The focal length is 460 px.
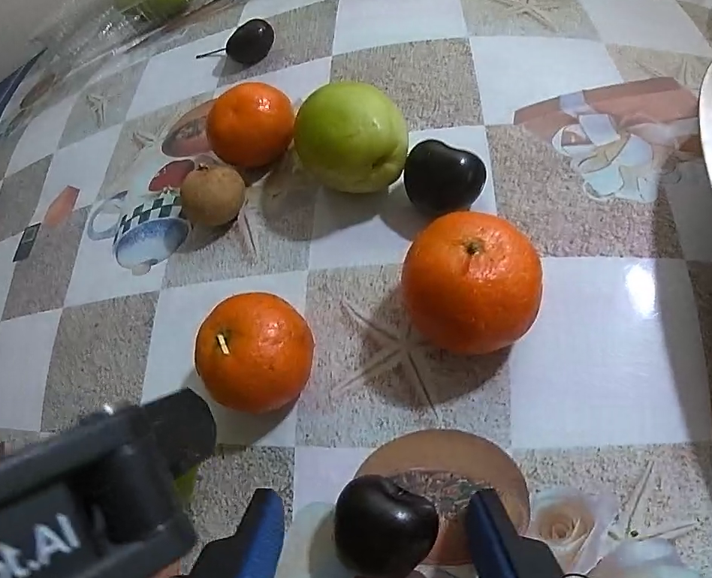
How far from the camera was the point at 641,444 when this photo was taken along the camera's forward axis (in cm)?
10.8

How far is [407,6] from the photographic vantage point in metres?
0.214

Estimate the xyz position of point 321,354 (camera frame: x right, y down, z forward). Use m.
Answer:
(-0.011, 0.021, 0.146)

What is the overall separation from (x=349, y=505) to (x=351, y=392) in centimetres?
3.9

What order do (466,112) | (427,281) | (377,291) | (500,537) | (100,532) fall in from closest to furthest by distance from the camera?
(100,532) < (500,537) < (427,281) < (377,291) < (466,112)

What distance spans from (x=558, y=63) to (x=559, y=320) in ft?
0.406

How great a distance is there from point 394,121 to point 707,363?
125mm

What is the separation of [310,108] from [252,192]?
4.9 cm

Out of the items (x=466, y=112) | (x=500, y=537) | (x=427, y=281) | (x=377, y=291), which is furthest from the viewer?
(x=466, y=112)

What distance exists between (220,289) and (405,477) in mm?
96

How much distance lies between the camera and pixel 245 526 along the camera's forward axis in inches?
3.57

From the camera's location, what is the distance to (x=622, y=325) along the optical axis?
0.124 m

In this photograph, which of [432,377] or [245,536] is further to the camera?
[432,377]

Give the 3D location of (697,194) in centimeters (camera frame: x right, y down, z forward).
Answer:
(12.4, -4.2, 13.5)

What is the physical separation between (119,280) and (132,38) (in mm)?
251

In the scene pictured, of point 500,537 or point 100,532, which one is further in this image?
point 500,537

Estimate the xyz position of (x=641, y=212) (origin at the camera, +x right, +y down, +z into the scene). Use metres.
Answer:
(0.098, -0.031, 0.138)

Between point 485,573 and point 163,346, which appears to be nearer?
point 485,573

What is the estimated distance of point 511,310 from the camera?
0.109 metres

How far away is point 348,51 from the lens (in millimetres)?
207

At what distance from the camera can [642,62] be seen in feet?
0.546

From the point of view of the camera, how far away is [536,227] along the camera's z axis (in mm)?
145

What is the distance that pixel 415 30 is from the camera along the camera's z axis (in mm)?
202
